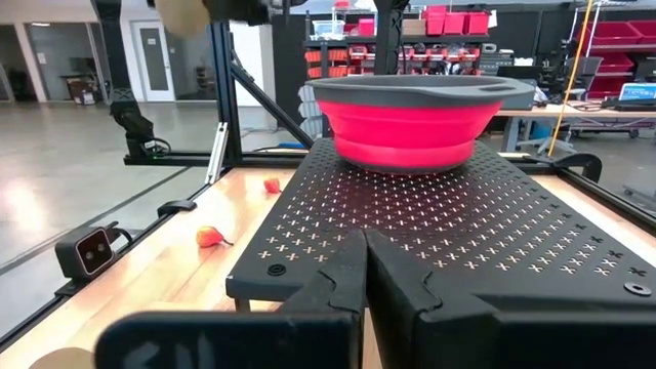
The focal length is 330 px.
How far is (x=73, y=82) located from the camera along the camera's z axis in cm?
506.2

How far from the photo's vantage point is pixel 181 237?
1.947ft

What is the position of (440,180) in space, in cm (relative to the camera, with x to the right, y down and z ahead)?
(10.3, -0.4, 31.7)

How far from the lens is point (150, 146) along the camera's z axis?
1.087m

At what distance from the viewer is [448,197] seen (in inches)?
11.08

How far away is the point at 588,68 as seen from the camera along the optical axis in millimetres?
3159

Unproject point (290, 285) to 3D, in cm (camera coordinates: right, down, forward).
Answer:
(-2.5, 5.4, 17.0)

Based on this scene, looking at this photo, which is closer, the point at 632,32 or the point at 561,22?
the point at 632,32

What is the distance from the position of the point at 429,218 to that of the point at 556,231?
86 mm

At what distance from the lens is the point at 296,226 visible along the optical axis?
235 millimetres

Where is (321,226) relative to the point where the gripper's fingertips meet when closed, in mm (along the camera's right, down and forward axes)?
(-22, 12, 127)

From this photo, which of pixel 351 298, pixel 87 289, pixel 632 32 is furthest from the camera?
pixel 632 32

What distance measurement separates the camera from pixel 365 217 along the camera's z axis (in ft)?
0.815

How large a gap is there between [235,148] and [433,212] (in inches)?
33.75

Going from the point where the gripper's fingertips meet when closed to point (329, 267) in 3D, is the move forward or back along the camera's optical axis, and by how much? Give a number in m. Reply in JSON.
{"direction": "back", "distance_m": 0.038}

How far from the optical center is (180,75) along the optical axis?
16.718 feet

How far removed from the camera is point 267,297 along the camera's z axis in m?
0.172

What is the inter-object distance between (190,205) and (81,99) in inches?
238.91

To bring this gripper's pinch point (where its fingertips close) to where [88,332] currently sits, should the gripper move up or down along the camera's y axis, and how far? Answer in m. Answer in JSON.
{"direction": "down", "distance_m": 0.158}

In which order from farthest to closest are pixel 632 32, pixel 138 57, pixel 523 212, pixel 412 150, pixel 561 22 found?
pixel 138 57 > pixel 561 22 > pixel 632 32 > pixel 412 150 > pixel 523 212

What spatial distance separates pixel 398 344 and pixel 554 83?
4.409 meters

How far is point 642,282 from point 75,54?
265.85 inches

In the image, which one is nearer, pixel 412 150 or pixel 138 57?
pixel 412 150

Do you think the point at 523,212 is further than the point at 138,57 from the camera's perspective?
No

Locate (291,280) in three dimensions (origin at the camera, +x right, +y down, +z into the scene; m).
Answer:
(-0.025, 0.052, 0.173)

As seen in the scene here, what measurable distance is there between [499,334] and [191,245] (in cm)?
60.9

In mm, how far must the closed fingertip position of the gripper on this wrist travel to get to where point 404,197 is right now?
181
